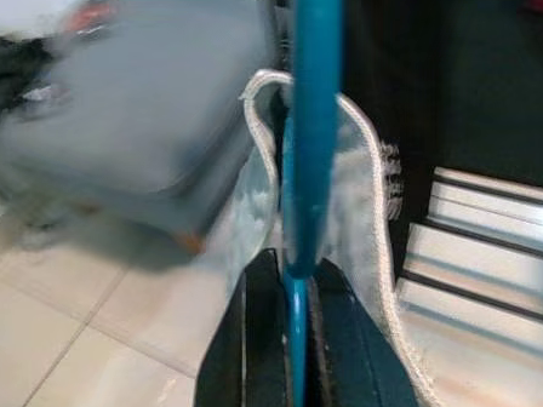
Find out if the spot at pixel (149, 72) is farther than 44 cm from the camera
yes
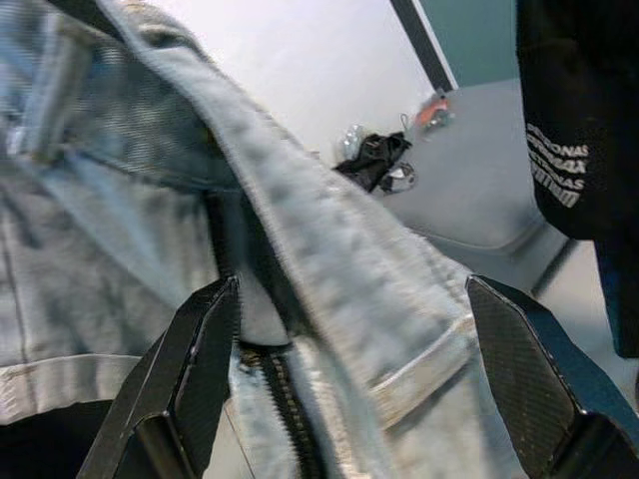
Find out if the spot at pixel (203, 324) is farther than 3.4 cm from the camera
yes
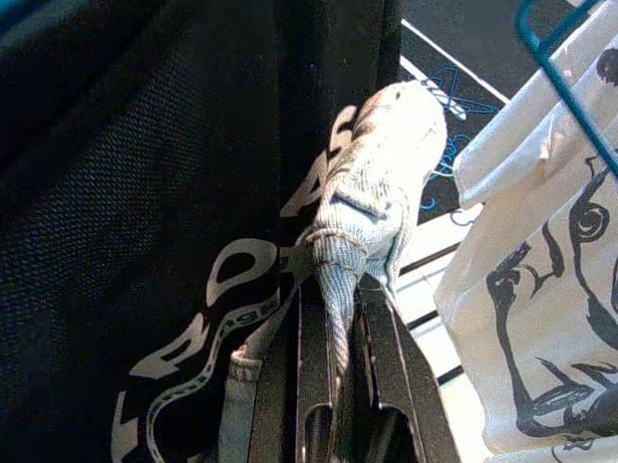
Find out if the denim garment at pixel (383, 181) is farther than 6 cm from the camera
yes
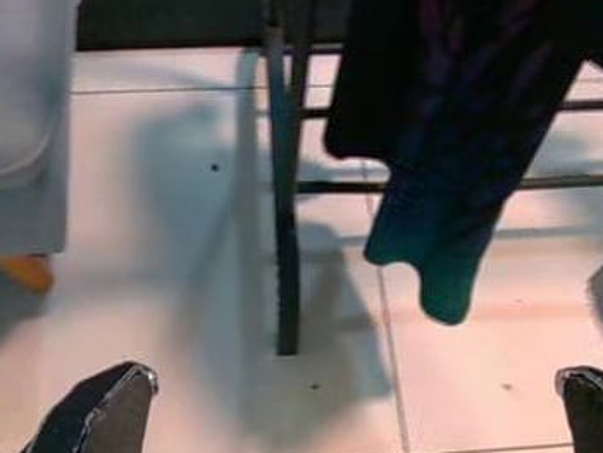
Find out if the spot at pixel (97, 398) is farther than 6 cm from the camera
yes
